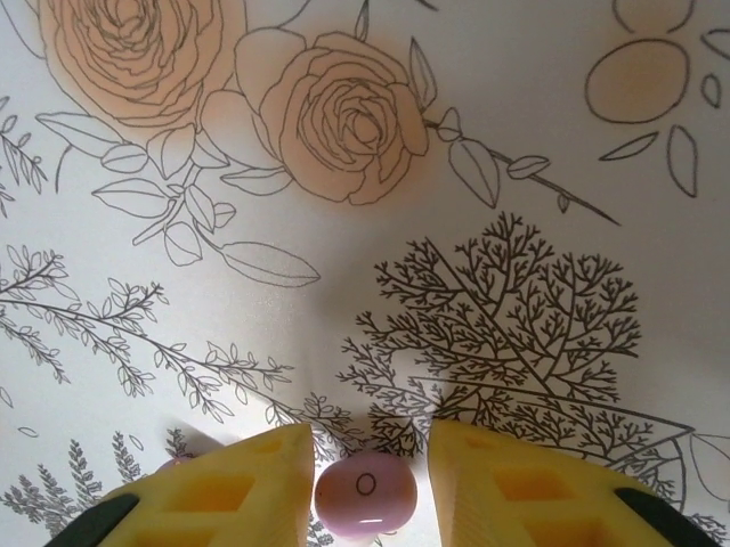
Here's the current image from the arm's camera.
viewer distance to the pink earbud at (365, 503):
9 cm
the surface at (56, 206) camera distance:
9 cm
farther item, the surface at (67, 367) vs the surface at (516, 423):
the surface at (67, 367)
